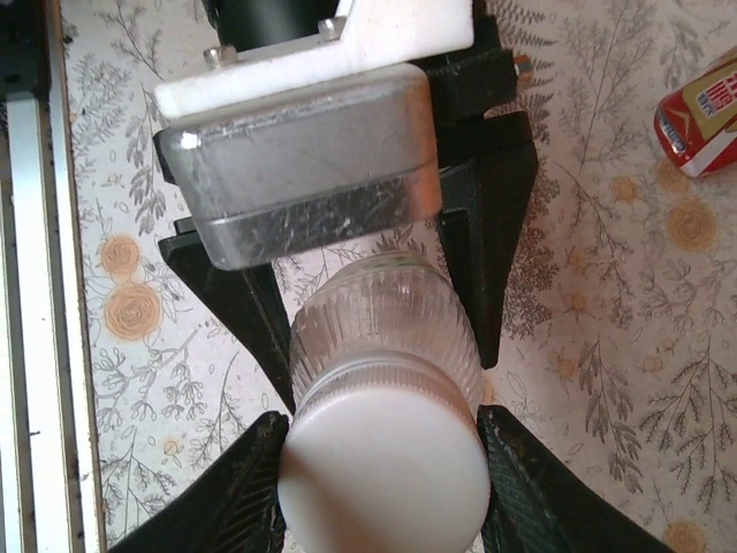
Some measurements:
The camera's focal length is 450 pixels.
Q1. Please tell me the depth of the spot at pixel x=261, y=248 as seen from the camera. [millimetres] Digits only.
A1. 72

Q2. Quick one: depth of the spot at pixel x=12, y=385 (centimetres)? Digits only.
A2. 29.7

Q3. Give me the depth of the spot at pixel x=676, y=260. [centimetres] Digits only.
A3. 32.3

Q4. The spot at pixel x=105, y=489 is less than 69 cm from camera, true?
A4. Yes.

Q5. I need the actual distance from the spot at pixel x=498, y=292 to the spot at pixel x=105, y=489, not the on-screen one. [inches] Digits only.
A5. 11.8

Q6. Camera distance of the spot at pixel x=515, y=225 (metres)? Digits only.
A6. 0.126

